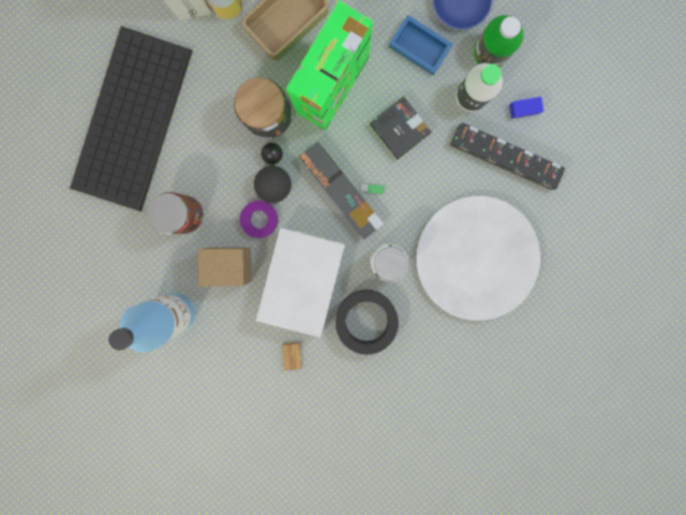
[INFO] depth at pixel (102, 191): 1.26 meters
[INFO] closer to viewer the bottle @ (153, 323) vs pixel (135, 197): the bottle @ (153, 323)
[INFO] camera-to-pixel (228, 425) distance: 1.29 meters
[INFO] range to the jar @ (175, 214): 1.15 meters
